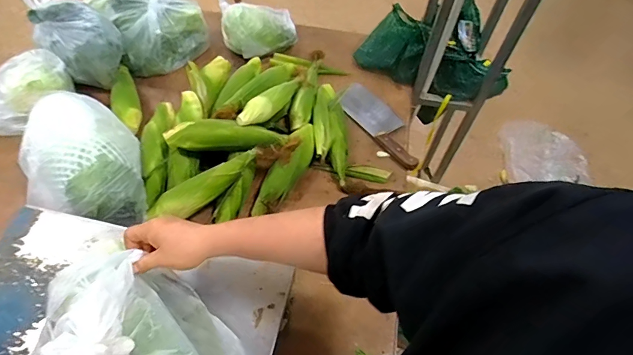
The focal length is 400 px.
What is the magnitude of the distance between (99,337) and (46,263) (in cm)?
28.2

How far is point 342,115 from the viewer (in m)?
0.946

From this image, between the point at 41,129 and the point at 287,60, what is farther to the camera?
the point at 287,60

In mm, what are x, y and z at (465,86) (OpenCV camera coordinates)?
(404, -249, 1087)

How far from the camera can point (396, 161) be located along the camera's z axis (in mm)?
922

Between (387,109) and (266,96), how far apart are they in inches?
12.56

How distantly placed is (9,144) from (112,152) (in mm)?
314

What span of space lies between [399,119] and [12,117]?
87.5 cm

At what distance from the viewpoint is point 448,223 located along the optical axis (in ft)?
1.093

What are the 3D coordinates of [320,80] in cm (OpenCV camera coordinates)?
(1.0, -25.3, 103.8)

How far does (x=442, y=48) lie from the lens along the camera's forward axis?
102.5cm

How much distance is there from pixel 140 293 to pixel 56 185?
357 millimetres

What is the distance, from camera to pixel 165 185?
2.776ft

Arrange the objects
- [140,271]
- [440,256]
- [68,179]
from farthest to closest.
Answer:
[68,179]
[140,271]
[440,256]

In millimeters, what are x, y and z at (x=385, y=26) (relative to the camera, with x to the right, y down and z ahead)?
(181, -396, 1045)

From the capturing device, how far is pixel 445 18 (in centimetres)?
90.0

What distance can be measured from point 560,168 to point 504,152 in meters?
0.238

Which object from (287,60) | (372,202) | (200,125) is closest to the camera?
(372,202)

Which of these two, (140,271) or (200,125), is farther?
(200,125)

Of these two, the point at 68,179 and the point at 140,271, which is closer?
the point at 140,271

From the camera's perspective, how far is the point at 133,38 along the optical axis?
981 mm

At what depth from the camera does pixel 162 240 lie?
1.713 feet

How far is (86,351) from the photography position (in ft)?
1.378
